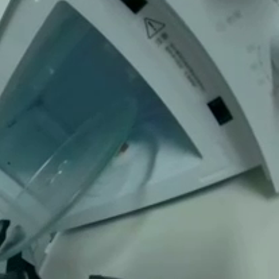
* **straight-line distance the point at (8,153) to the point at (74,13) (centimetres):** 27.4
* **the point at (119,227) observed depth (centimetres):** 26.7
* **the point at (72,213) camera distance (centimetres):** 27.6
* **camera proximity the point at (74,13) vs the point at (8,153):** point at (74,13)
